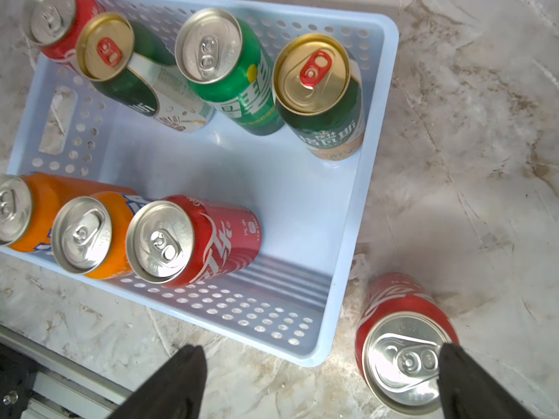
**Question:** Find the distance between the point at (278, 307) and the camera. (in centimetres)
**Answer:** Roughly 28.5 centimeters from the viewpoint.

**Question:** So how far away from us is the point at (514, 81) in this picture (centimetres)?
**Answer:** Approximately 24.0 centimeters.

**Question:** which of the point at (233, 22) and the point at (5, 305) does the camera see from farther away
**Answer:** The point at (5, 305) is more distant.

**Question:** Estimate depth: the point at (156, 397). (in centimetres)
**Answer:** Roughly 7.9 centimeters from the viewpoint.

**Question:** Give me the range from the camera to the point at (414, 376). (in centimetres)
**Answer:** About 16.1 centimeters.

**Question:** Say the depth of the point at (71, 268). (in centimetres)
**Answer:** It's 24.4 centimeters away.

